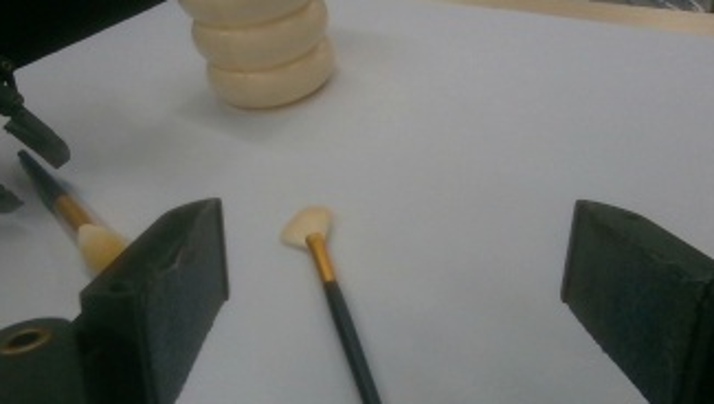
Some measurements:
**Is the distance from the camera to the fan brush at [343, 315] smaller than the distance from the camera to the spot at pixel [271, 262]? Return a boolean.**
True

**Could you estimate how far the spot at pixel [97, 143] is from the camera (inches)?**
14.0 in.

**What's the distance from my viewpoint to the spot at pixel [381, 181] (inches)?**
11.2 in.

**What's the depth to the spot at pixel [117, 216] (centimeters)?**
28.9 cm.

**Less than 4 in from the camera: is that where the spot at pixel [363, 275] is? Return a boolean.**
False

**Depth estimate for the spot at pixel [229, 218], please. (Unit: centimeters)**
27.6 cm.

